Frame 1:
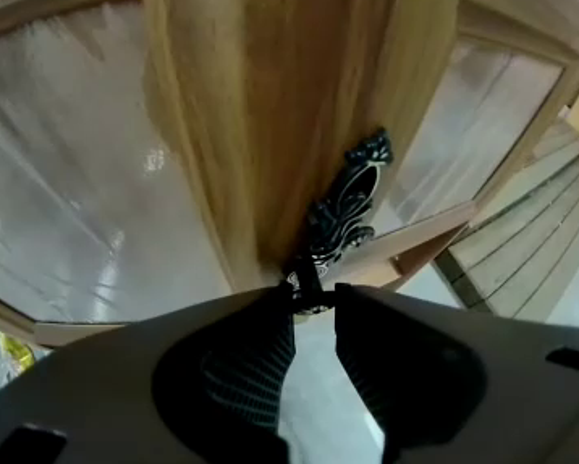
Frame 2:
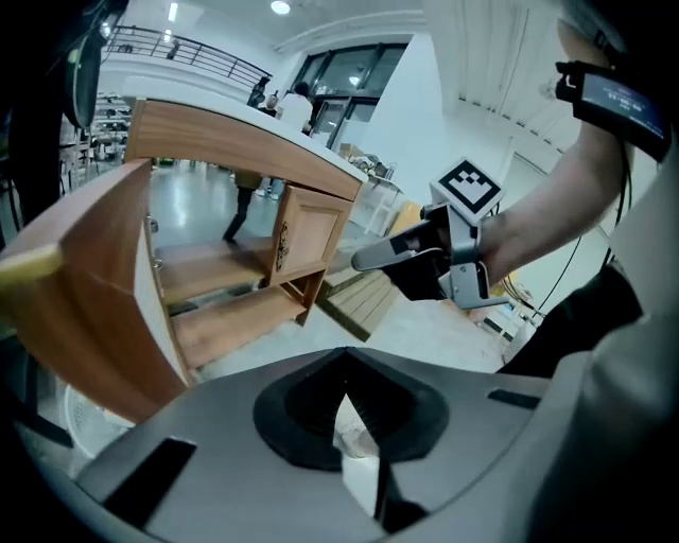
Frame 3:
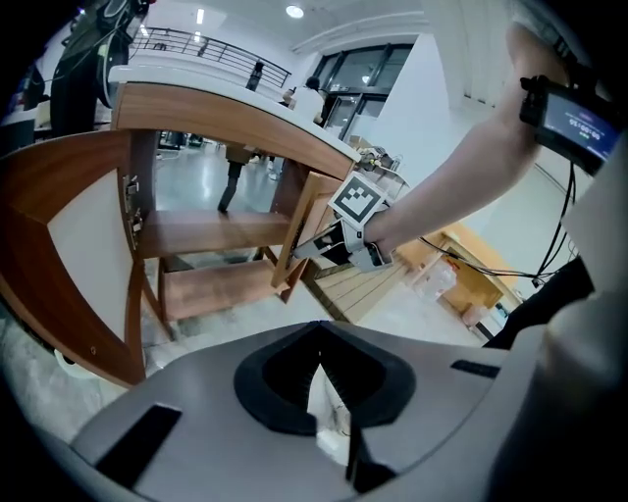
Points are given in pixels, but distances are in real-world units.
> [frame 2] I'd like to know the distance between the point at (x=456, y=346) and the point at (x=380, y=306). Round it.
Going straight from the point at (x=456, y=346) to the point at (x=380, y=306) covers 90cm.
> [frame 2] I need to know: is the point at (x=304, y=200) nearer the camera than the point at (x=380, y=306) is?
Yes
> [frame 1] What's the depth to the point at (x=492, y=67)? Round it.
The camera is separated from the point at (x=492, y=67) by 8cm.
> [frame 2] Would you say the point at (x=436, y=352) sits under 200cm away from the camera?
Yes
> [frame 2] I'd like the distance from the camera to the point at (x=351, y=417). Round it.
Looking through the camera, the point at (x=351, y=417) is about 52cm away.
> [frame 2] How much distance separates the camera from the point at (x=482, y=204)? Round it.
From the lens, the point at (x=482, y=204) is about 12cm away.
